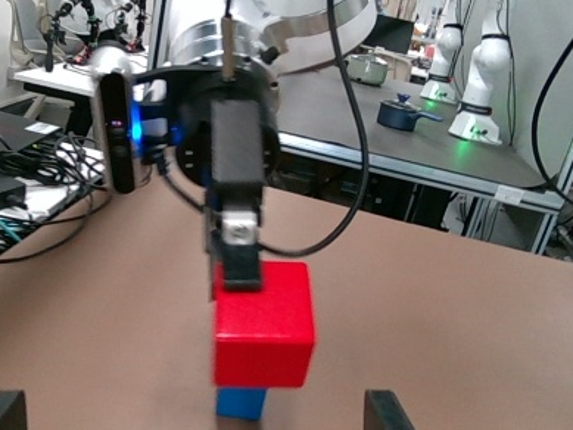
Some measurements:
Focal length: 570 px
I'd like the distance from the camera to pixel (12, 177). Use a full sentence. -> In this image, the depth of pixel (12, 177) is roughly 1042 mm.
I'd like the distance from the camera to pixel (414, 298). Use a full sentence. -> In this image, the depth of pixel (414, 298) is roughly 976 mm.
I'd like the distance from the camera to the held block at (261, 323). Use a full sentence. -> In this image, the depth of the held block at (261, 323) is roughly 381 mm.
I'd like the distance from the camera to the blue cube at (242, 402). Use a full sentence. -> In this image, the depth of the blue cube at (242, 402) is roughly 608 mm.
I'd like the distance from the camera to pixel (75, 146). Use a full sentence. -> In this image, the depth of pixel (75, 146) is roughly 1224 mm.
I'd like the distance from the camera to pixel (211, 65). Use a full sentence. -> In this image, the depth of pixel (211, 65) is roughly 429 mm.
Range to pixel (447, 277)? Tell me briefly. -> The camera depth at pixel (447, 277) is 1083 mm.
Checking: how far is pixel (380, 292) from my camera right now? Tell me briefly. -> The photo places pixel (380, 292) at a depth of 965 mm.
